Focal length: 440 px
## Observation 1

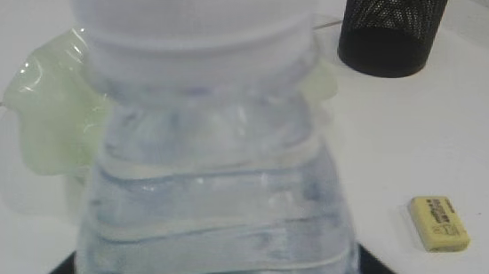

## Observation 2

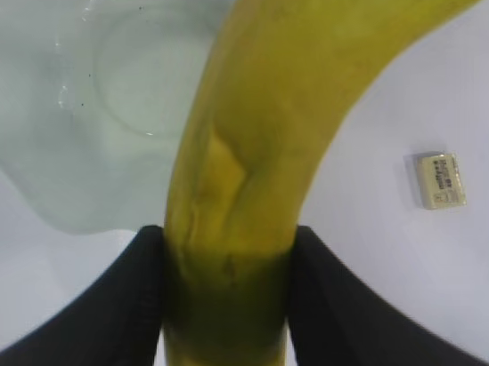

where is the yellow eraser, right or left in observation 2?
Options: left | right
right
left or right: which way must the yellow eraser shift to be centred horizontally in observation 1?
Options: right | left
left
